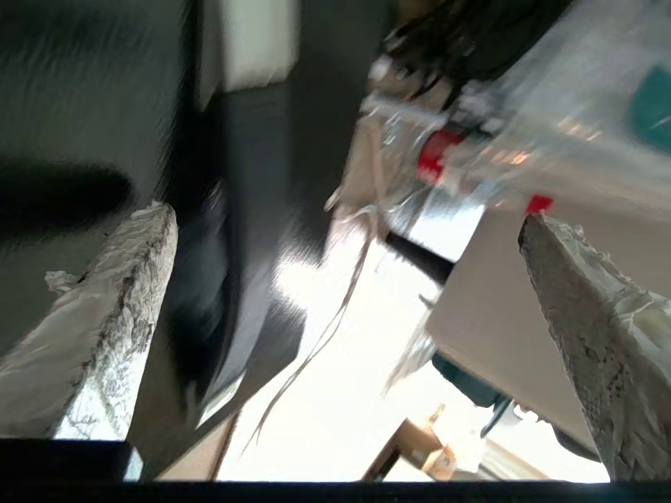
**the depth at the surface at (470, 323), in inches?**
About 23.2 in.

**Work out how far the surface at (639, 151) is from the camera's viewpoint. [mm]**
Approximately 362 mm.

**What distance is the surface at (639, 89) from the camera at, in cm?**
Maybe 34.7 cm.

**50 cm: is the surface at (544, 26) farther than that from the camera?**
no

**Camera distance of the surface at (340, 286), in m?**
The camera is 0.619 m from the surface at (340, 286).

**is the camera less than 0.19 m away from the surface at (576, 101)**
no

